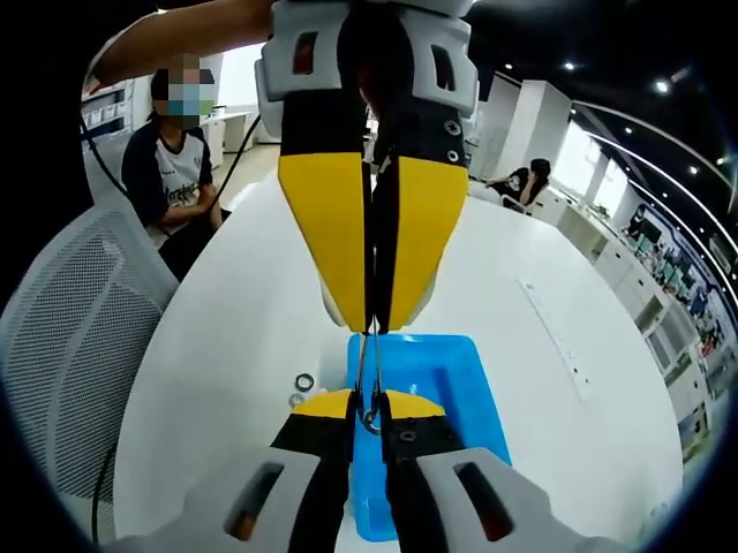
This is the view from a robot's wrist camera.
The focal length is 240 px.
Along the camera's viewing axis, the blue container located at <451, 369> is 23.1 centimeters out.
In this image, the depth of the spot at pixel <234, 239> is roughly 35.1 centimeters.
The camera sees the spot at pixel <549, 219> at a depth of 246.4 centimeters.
